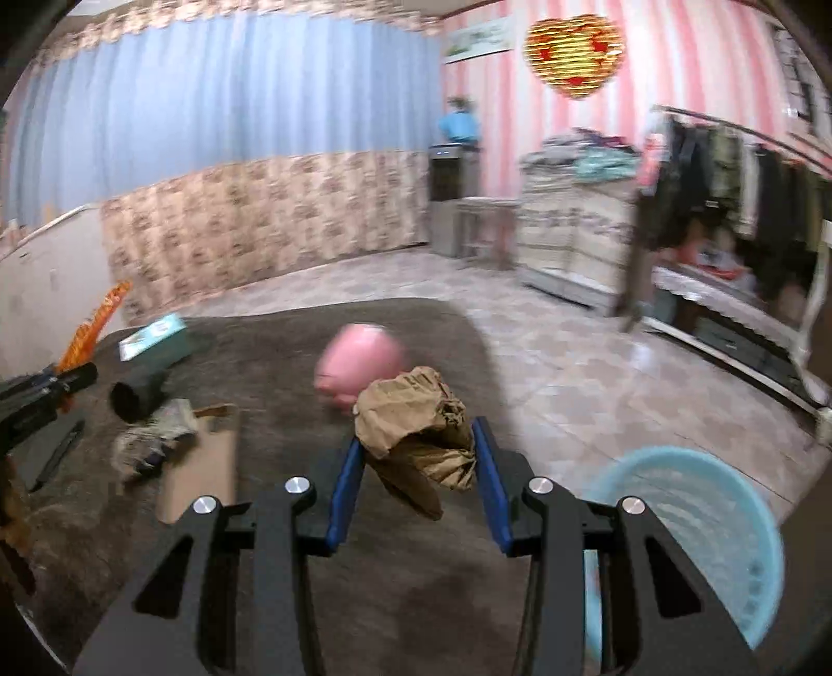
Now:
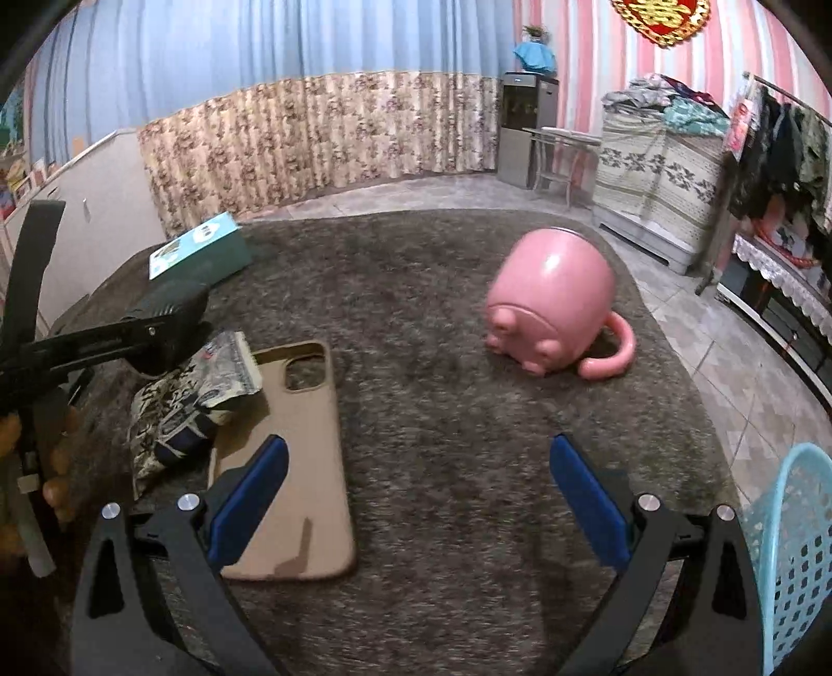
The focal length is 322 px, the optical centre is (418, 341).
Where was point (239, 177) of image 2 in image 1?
[190, 259]
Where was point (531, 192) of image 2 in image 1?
[459, 261]
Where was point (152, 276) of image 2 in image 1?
[123, 359]
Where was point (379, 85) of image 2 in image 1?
[314, 167]
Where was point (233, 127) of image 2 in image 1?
[184, 210]
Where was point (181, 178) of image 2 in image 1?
[137, 257]
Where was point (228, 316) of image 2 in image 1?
[179, 389]
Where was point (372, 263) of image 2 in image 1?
[272, 352]
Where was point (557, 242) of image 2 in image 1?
[360, 333]
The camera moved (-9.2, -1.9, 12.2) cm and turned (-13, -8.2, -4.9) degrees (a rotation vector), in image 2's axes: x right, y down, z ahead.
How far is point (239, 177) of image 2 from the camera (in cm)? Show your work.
In image 1: (190, 259)
Lens distortion: too large to triangulate
Depth by eye ~ 171.7 cm
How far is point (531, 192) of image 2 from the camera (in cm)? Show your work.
In image 1: (459, 261)
Lens distortion: too large to triangulate
Depth by eye ~ 219.7 cm
